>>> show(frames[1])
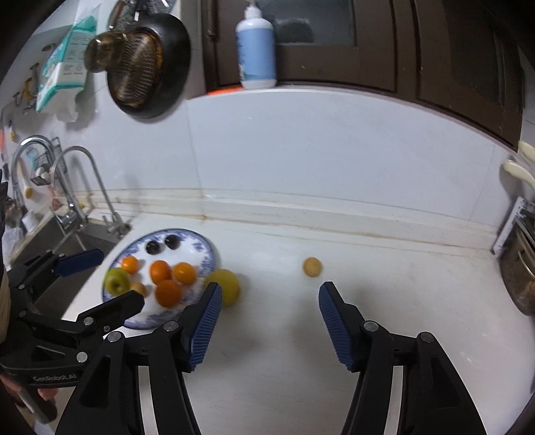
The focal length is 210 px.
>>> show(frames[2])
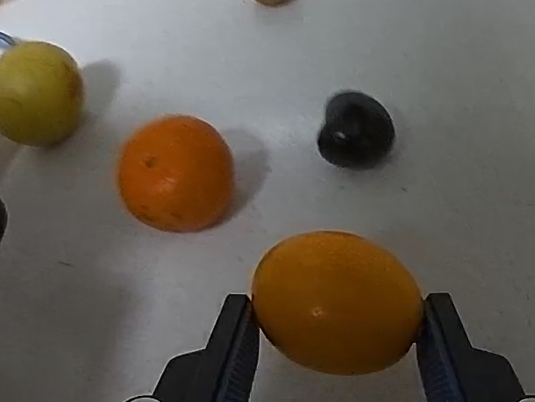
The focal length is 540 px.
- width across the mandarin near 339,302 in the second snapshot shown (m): 0.036
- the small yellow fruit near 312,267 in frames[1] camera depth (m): 0.287
